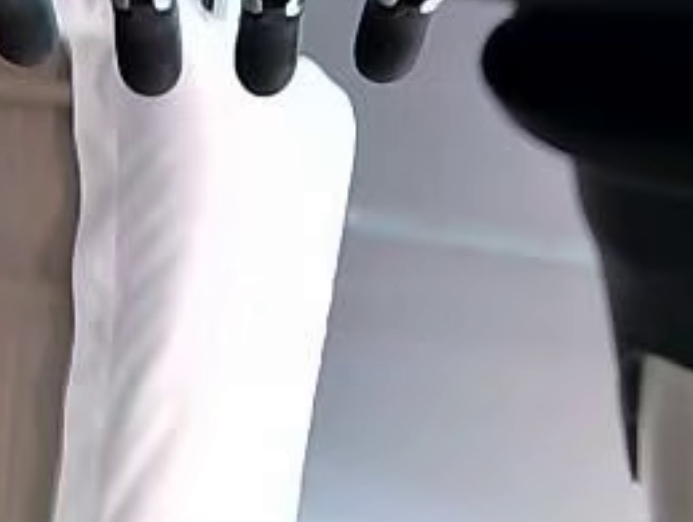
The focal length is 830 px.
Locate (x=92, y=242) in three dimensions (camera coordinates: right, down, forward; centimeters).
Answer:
(-23.9, -1.8, 76.8)

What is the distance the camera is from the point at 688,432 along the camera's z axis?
9.8 centimetres

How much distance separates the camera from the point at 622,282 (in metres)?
0.091

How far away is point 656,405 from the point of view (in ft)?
0.326

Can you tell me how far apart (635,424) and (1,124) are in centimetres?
78.0

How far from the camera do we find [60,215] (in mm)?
782

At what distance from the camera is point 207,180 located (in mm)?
791

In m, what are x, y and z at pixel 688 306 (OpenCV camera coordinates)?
(0.034, 0.005, 0.086)

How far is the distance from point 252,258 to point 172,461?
0.230 meters

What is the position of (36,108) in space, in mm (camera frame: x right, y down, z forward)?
(-294, -145, 772)

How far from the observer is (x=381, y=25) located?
16.4cm

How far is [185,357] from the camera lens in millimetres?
801

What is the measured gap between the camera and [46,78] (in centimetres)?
76.1

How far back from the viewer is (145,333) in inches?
30.46
